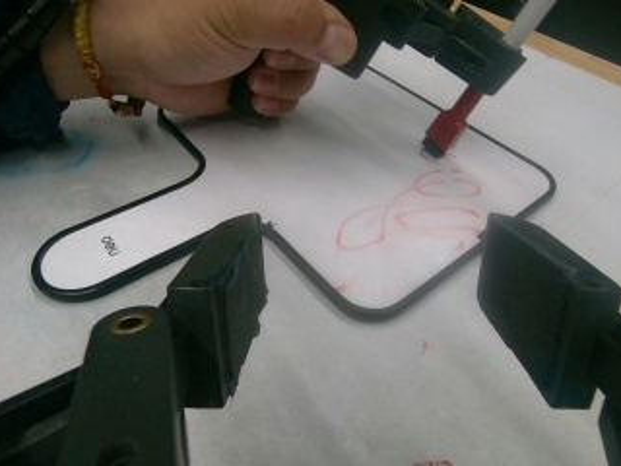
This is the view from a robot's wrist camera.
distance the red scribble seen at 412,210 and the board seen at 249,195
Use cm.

Best guess: 8.4 cm.

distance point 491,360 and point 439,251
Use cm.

Best guess: 5.5 cm.

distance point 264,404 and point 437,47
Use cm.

Best guess: 16.9 cm.

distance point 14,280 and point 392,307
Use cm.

Best guess: 15.9 cm.

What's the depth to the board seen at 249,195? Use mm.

Estimated at 220 mm.

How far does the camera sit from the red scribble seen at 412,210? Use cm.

The red scribble seen at 412,210 sits about 21.5 cm away.

